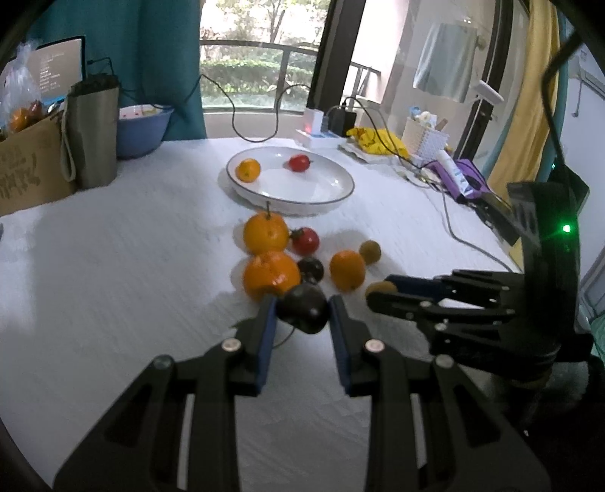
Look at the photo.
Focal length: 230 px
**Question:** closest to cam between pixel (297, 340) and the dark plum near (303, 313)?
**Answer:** dark plum near (303, 313)

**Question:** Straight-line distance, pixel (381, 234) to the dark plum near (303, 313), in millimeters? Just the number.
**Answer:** 206

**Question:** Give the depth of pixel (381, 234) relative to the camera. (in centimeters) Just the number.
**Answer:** 28.1

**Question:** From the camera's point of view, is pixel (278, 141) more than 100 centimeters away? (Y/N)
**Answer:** N

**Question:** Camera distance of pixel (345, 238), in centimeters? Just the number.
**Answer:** 26.2

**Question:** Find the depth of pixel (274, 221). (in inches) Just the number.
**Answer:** 8.0

